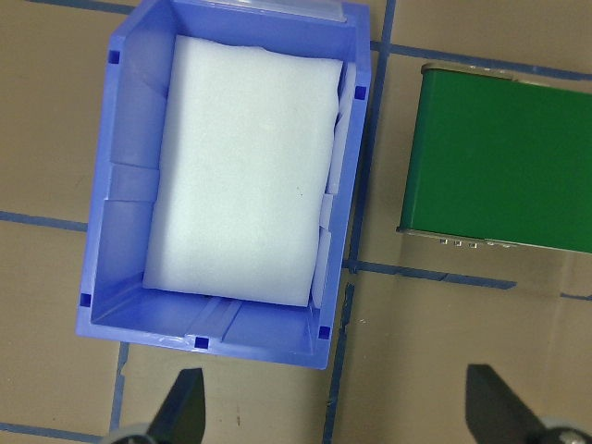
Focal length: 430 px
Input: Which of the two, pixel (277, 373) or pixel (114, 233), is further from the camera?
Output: pixel (277, 373)
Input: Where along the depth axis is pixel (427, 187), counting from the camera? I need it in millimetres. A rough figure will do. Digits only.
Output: 395
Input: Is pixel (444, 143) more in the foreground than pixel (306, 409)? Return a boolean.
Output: True
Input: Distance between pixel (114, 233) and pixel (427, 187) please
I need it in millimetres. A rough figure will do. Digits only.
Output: 278
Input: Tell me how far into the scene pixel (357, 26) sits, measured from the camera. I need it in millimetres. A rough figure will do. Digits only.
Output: 382
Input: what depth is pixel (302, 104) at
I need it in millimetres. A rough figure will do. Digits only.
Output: 429
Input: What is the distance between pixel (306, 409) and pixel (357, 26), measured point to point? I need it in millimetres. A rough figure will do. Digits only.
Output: 399
